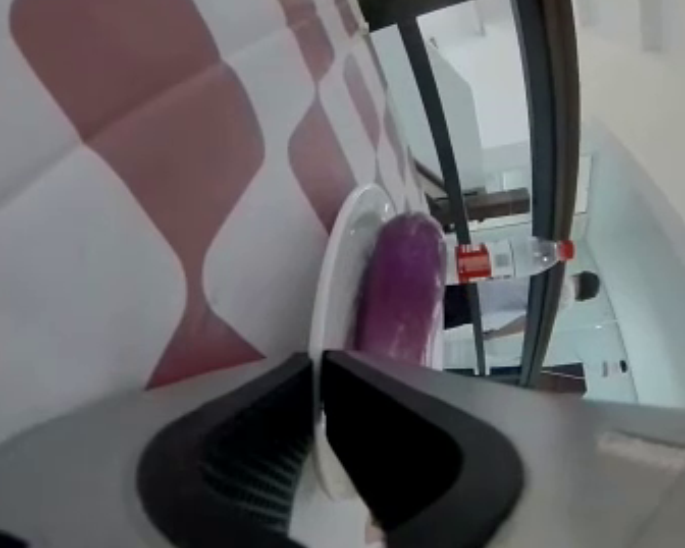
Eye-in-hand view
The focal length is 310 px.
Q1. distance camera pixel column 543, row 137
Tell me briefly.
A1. Somewhere near 47.4cm.

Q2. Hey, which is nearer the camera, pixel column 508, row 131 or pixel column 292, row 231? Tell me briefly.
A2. That would be pixel column 292, row 231.

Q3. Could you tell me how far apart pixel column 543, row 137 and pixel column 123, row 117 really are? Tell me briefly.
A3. Roughly 62.4cm in a straight line.

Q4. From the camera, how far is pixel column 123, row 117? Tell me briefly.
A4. Somewhere near 5.9cm.

